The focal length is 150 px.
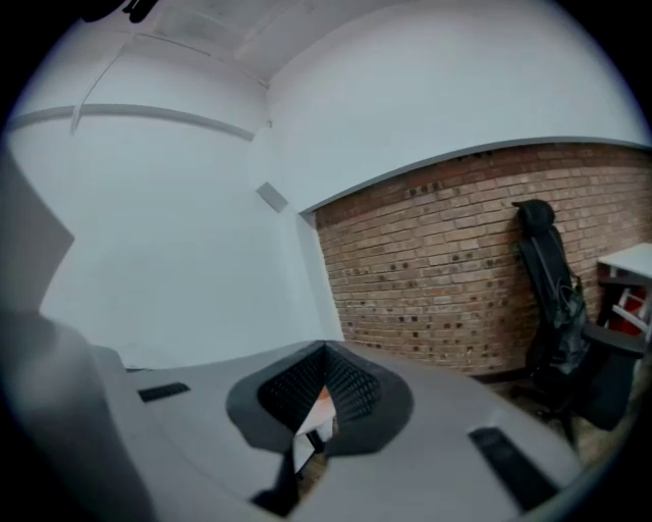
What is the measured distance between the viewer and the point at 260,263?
0.963 m

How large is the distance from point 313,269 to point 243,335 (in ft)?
2.052

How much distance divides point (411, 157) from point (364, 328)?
1.140 meters

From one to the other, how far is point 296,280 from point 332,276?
0.278 m

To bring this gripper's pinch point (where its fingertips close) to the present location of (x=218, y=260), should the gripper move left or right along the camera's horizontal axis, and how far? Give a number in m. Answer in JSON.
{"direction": "left", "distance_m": 0.594}

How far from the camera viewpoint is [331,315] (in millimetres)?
1180

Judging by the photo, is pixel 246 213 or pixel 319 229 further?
pixel 319 229

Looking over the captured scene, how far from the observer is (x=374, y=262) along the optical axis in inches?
38.46

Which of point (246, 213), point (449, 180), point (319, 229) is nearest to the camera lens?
point (449, 180)

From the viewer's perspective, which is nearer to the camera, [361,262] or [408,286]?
[408,286]

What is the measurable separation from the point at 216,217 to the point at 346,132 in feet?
3.024

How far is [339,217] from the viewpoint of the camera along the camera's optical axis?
3.484 ft

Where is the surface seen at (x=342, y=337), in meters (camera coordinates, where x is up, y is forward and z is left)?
(-0.638, 1.230, -0.134)

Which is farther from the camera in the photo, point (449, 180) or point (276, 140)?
point (276, 140)

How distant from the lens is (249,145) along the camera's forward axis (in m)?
0.964

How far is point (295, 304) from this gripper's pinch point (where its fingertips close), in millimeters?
1084

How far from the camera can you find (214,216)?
74.9cm

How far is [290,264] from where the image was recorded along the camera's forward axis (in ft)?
3.624

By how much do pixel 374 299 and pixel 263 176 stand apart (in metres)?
1.133

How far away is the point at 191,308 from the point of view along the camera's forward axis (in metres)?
0.591

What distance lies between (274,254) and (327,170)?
2.193 ft

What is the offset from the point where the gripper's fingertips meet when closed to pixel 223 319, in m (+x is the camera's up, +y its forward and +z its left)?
(-0.252, 0.606, 0.552)

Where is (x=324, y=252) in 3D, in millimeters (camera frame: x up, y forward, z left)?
(84, 1193, 20)

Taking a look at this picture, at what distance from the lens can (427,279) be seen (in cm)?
80.3

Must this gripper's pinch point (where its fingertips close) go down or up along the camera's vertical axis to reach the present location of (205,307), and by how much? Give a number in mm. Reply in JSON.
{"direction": "down", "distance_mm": 173}

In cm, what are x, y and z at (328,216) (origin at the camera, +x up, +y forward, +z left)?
(34.5, 111.1, -1.1)

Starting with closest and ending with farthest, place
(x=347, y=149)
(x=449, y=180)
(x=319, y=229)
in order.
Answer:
(x=449, y=180) < (x=347, y=149) < (x=319, y=229)
